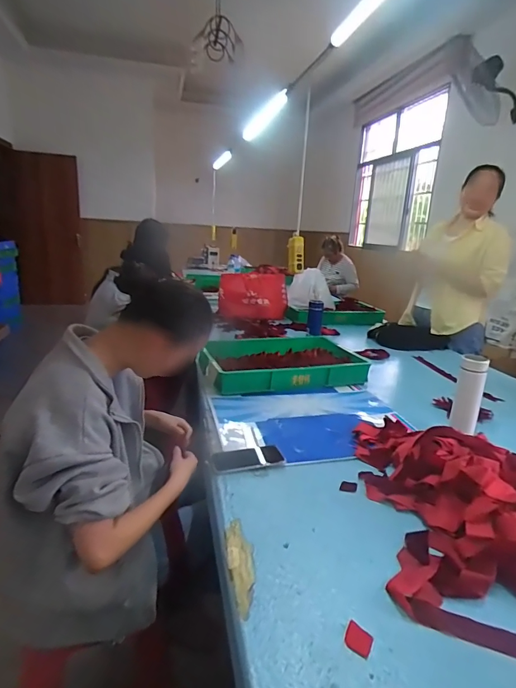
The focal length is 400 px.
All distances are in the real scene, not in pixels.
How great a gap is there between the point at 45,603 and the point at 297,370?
85.9cm

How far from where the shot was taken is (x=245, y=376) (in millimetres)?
1284

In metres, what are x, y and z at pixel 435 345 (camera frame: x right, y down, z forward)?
(0.884, 0.010, 2.006)

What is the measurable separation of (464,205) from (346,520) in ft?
5.542

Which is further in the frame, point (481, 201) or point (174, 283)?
point (481, 201)

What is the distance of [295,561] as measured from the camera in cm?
64.8

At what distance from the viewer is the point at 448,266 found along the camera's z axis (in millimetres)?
1878

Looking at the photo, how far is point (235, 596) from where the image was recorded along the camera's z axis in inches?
22.89

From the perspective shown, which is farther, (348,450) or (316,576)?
(348,450)

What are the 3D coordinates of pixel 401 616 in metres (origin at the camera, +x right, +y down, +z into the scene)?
(0.201, 0.381, 0.564)

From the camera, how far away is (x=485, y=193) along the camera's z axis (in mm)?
1818

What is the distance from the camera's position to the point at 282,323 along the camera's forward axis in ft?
7.522

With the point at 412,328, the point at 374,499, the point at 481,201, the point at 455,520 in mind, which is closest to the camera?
the point at 455,520

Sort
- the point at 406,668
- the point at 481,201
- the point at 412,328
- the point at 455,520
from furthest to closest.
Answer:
the point at 412,328 → the point at 481,201 → the point at 455,520 → the point at 406,668

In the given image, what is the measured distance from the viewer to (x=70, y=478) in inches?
25.68

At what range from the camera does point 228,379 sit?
128.1 centimetres

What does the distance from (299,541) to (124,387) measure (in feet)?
1.669

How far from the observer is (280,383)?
1311 millimetres

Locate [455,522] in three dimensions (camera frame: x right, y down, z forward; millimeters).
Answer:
(355, 321, 724)

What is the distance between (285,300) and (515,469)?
66.58 inches

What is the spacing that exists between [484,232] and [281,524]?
1.681 meters

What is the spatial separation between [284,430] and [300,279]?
1.543m

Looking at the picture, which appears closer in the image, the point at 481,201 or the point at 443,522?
the point at 443,522
